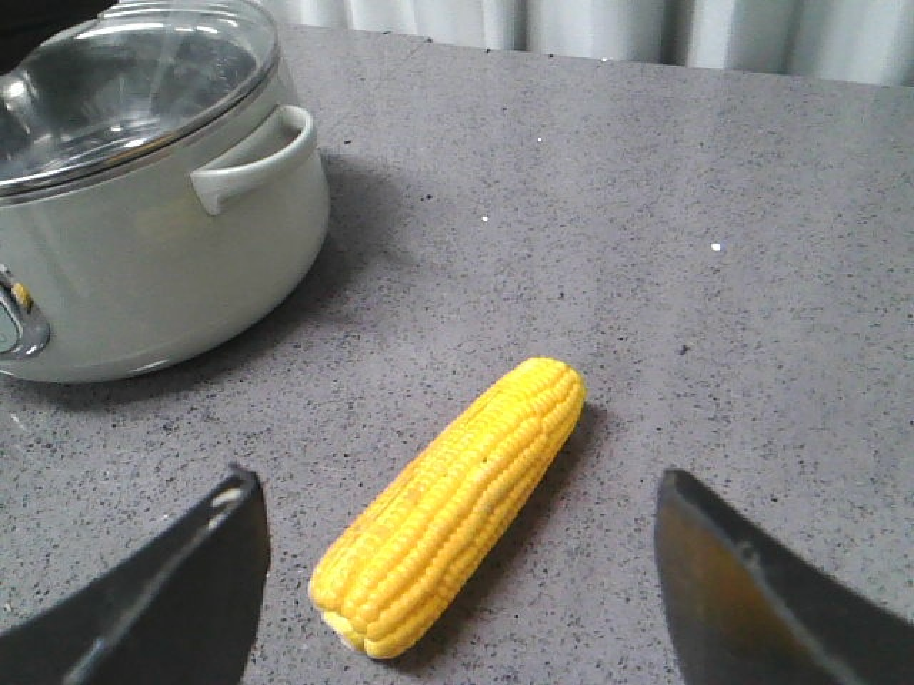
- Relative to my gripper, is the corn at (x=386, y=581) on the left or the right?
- Left
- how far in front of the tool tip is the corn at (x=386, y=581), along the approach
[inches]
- 4.2 inches
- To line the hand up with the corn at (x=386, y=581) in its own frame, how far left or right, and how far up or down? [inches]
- 1.1 inches to the left, then 4.1 inches down
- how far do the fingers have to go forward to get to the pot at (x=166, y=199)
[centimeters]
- 23.7 centimeters
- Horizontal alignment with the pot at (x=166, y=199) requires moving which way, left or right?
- Left
